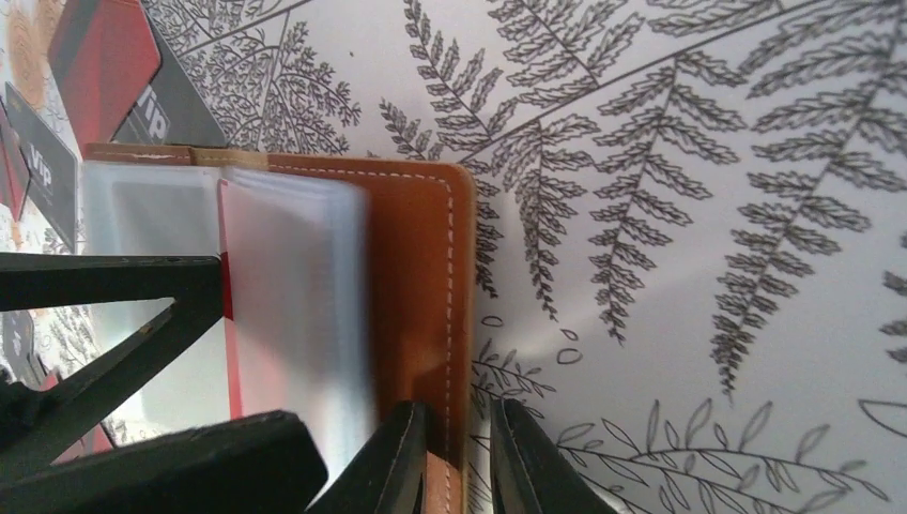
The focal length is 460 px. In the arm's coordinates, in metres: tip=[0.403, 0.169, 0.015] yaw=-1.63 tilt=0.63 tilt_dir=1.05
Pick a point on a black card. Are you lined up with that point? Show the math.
Black card: at (51, 161)
Where the gripper would land if lowered vertically: (464, 424)
Offset right in the picture: about -0.238 m
Offset up in the picture: about 0.063 m
Picture right, in the arm's axes = (cos(yaw), sin(yaw)) = (cos(-1.63), sin(-1.63)) = (-0.059, -0.998)
Picture up, in the arm's axes = (-sin(yaw), cos(yaw)) = (0.998, -0.059)
Move = offset right * picture right + offset up * picture up = -0.238 * (-0.059, -0.998) + 0.063 * (0.998, -0.059) = (0.077, 0.234) m
Goal = tip + move = (0.403, 0.169) + (0.077, 0.234) = (0.480, 0.403) m
Length of the move = sqrt(0.077^2 + 0.234^2) = 0.246 m
Lined up (within 0.02 m)? 0.246 >= 0.02, so no
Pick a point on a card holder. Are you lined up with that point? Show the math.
Card holder: at (420, 213)
Where the gripper would land if lowered vertically: (464, 424)
Offset right in the picture: about -0.008 m
Offset up in the picture: about 0.044 m
Picture right, in the arm's axes = (cos(yaw), sin(yaw)) = (cos(-1.63), sin(-1.63)) = (-0.059, -0.998)
Picture up, in the arm's axes = (-sin(yaw), cos(yaw)) = (0.998, -0.059)
Move = offset right * picture right + offset up * picture up = -0.008 * (-0.059, -0.998) + 0.044 * (0.998, -0.059) = (0.044, 0.005) m
Goal = tip + move = (0.403, 0.169) + (0.044, 0.005) = (0.447, 0.174) m
Length of the move = sqrt(0.044^2 + 0.005^2) = 0.044 m
Lined up (within 0.02 m)? 0.044 >= 0.02, so no
